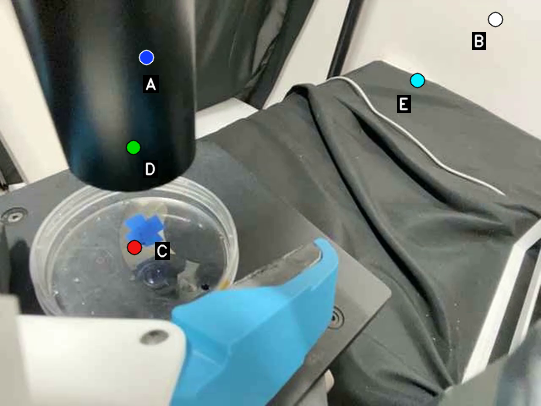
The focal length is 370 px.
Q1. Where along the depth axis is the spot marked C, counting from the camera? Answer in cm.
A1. 19.7

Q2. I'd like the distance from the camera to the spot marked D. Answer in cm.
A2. 11.8

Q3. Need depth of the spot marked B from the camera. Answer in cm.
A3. 70.6

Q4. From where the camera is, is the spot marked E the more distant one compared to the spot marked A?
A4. yes

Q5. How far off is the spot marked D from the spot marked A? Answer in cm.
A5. 2.9

